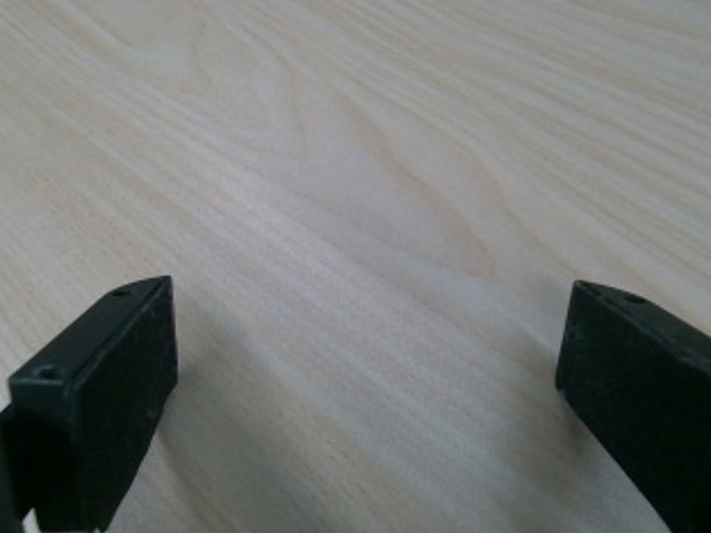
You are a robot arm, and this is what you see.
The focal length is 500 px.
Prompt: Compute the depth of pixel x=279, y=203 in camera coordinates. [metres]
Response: 0.123 metres

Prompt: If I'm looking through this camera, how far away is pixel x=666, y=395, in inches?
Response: 2.7 inches

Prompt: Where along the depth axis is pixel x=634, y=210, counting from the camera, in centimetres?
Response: 12.9 centimetres

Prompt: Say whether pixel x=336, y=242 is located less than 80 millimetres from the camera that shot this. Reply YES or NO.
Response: NO

